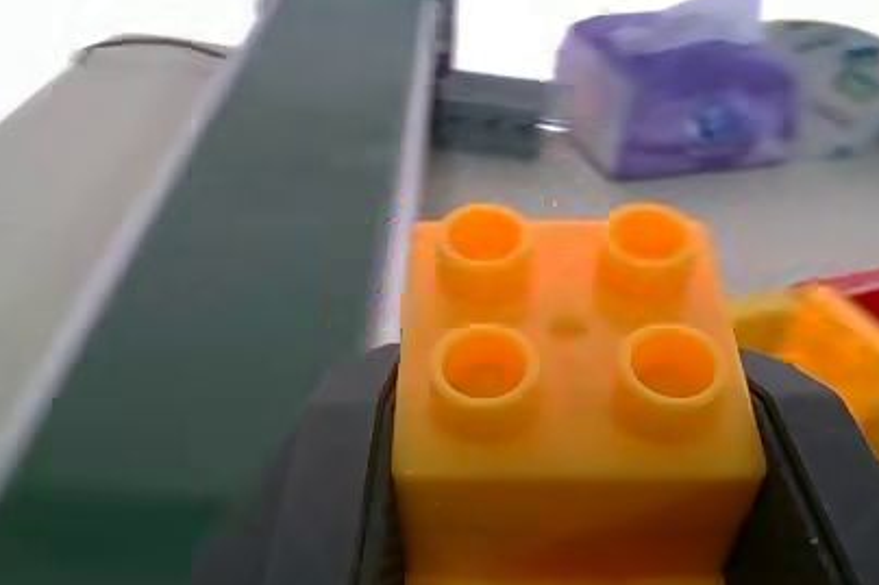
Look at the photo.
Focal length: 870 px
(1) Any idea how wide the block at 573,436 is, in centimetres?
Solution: 3.1 cm.
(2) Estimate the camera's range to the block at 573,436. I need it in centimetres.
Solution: 7.4 cm.
